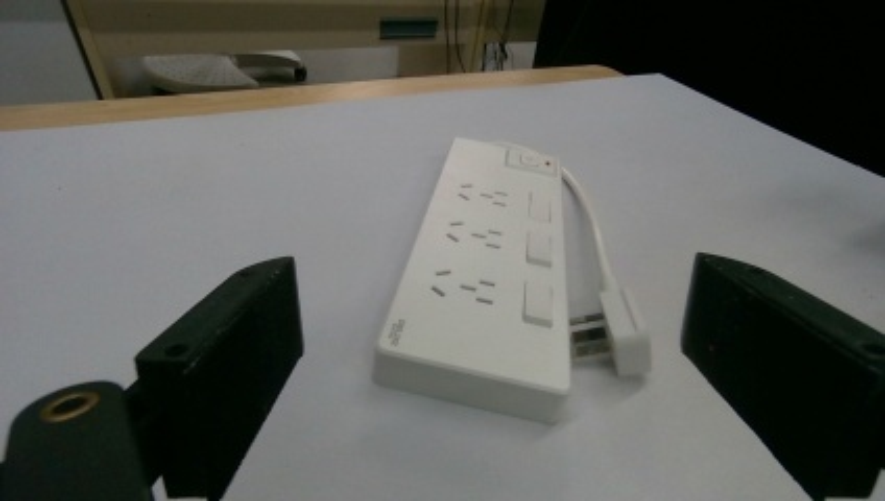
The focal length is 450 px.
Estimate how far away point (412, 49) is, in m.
2.056
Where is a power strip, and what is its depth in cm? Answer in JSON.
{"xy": [474, 343], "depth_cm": 20.2}
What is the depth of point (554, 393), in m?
0.190
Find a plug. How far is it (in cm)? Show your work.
Pixel: (625, 326)
Edge pixels: (615, 289), (637, 372)
Apparent span = √((637 − 615)² + (372 − 289)²) = 86 px
Real span ≈ 4.1 cm
Distance from the camera = focal length × real span ÷ apparent span = 450 × 4.1 ÷ 86 = 21.5 cm
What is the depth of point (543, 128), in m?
0.452
